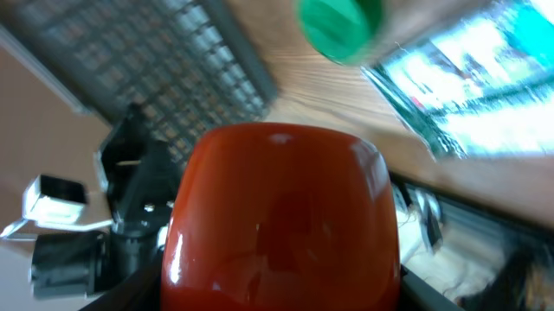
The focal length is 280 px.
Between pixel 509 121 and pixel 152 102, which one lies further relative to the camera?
pixel 152 102

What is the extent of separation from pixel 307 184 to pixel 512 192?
335 millimetres

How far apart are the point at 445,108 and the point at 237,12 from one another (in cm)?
35.4

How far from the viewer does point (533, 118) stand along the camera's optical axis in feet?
0.704

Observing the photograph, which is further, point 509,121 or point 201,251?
point 509,121

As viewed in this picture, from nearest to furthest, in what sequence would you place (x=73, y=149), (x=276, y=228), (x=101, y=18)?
(x=276, y=228), (x=101, y=18), (x=73, y=149)

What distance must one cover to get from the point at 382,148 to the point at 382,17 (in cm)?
27.9

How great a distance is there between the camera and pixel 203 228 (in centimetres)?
6.7

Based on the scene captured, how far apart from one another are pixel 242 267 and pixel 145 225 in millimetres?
241

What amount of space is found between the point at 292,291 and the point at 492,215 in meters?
0.374

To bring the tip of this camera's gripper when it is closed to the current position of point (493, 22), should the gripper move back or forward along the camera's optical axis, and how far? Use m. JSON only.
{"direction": "forward", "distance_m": 0.087}

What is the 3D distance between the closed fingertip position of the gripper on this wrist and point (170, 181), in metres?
0.200

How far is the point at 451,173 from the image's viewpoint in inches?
13.69

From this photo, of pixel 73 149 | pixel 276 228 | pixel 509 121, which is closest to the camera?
pixel 276 228

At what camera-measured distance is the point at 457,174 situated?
341 millimetres

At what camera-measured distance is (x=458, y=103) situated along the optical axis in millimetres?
251

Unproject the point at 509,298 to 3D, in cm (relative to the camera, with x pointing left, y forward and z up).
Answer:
(-26.0, 30.7, -15.9)

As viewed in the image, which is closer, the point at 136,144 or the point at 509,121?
the point at 509,121

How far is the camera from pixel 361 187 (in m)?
0.073

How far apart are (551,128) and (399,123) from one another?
15.3 cm

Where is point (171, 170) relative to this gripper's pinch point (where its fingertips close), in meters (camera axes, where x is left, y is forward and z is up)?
(0.096, 0.170, 0.020)

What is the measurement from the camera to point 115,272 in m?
0.325

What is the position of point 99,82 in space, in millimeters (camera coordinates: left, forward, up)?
(243, 388, 101)

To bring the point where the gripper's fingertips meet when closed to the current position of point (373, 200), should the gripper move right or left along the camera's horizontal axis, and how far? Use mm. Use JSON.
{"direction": "right", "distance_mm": 26}

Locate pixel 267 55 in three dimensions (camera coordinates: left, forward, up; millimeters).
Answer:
(11, 490, 174)

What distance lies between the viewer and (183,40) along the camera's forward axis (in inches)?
17.42

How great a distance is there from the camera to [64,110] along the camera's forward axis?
75.0cm
